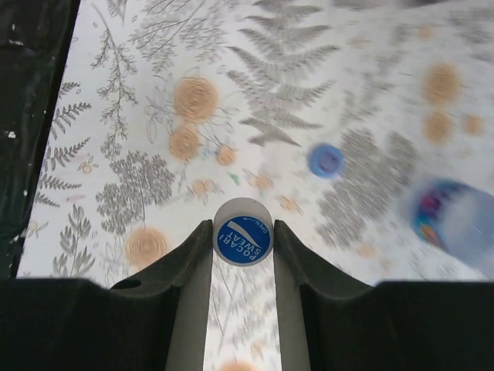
If a laser dot intended for the blue cap at (326,158) fell on the bottle at (453,212), would the dot be off to the left or right of where it should be? Answer: right
If a sideways scanning beam hits the blue cap at (326,158) after the bottle at (453,212), is it travelling toward the left or right? Answer: left
